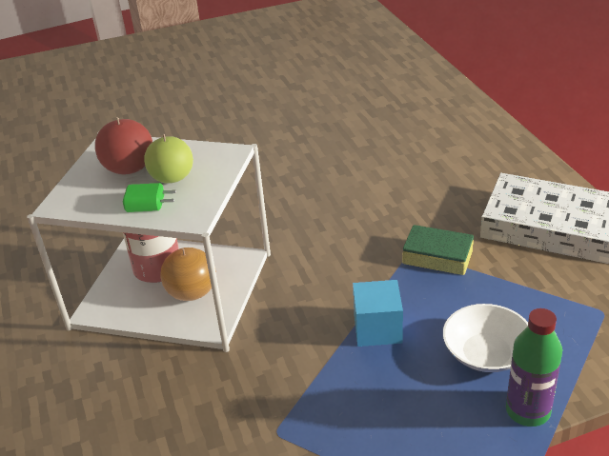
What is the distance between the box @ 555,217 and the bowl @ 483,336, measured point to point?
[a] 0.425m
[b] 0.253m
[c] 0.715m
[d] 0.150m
[b]

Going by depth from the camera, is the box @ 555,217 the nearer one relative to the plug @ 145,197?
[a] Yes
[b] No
[b]

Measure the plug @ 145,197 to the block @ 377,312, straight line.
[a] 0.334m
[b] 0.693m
[a]

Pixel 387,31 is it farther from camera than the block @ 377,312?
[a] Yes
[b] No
[a]

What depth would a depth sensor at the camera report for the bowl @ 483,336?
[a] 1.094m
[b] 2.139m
[a]

